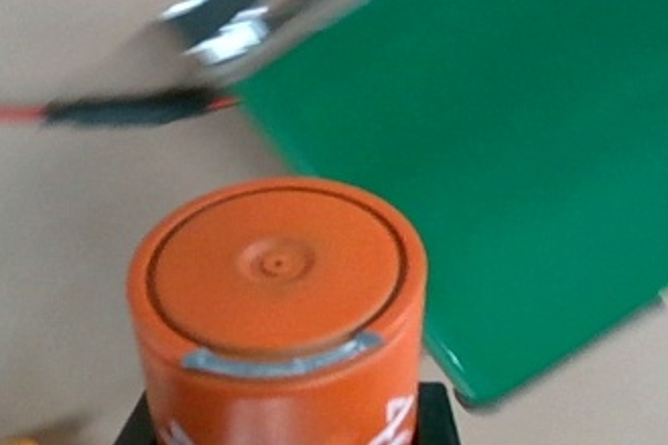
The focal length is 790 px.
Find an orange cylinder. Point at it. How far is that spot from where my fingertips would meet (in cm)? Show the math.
Where the fingertips would meet: pixel (296, 426), depth: about 16.4 cm
Orange cylinder: pixel (279, 291), depth: about 12.0 cm
Ahead = object depth - fingertip depth = 12.0 - 16.4 = -4.4 cm
Right of the fingertips: about 0.0 cm
Down from the fingertips: about -3.8 cm
Total distance = sqrt(ahead^2 + right^2 + down^2) = sqrt((-4.4)^2 + 0.0^2 + (-3.8)^2) = 5.8 cm
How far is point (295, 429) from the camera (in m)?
0.11
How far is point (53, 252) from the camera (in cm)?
30.9
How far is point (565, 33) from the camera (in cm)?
23.7
